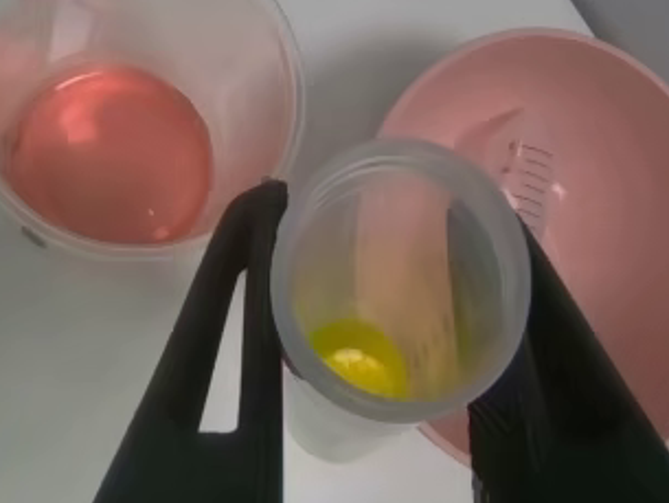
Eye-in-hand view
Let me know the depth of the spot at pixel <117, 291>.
25.4 cm

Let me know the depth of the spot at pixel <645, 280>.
28.1 cm

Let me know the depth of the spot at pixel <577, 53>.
24.7 cm

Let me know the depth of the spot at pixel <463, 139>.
28.5 cm

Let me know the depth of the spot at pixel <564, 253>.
29.8 cm

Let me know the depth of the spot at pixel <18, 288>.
24.3 cm

